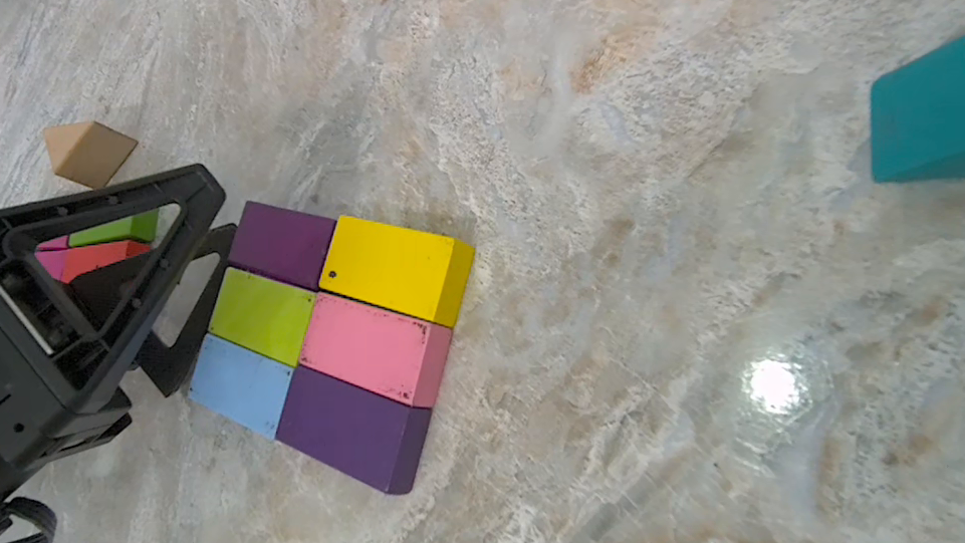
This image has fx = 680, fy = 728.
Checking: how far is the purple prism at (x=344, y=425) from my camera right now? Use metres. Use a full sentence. In camera coordinates, the purple prism at (x=344, y=425) has a depth of 0.257 metres.
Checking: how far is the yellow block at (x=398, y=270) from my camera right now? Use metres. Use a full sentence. In camera coordinates, the yellow block at (x=398, y=270) has a depth of 0.261 metres.
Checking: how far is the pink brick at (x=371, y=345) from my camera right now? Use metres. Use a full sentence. In camera coordinates, the pink brick at (x=371, y=345) has a depth of 0.259 metres.
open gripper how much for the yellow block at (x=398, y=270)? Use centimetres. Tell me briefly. Edge to edge, the yellow block at (x=398, y=270) spans 3.0 centimetres.
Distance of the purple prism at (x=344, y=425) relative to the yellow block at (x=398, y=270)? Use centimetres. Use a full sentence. From the yellow block at (x=398, y=270) to the purple prism at (x=344, y=425) it is 5.8 centimetres.
